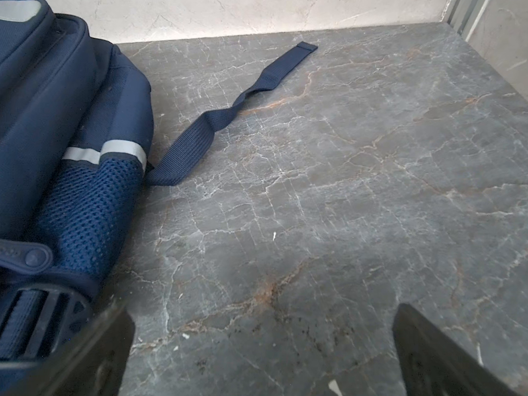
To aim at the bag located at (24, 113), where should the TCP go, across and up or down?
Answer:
14.4 cm left / 3.9 cm up
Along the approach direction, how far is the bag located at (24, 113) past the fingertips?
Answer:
9.9 cm
